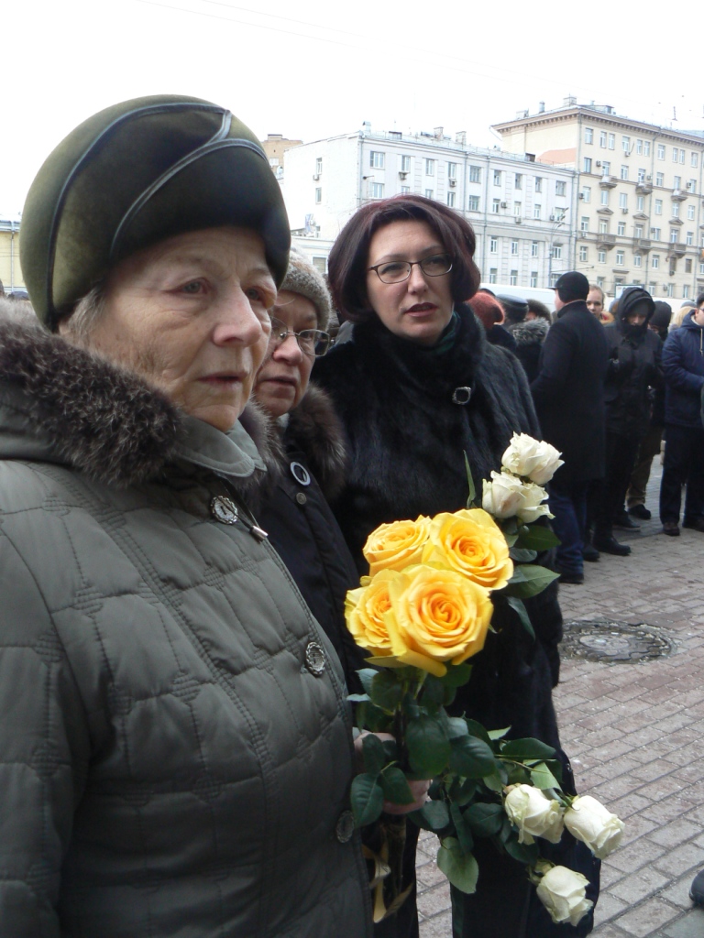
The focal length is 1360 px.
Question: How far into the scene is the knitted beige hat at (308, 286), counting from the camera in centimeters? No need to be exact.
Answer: 184 cm

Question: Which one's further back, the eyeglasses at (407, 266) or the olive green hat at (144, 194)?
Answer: the eyeglasses

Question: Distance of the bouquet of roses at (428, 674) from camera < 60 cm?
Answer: no

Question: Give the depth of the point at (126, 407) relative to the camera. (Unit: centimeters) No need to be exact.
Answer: 134 cm

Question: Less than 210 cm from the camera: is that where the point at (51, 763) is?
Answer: yes

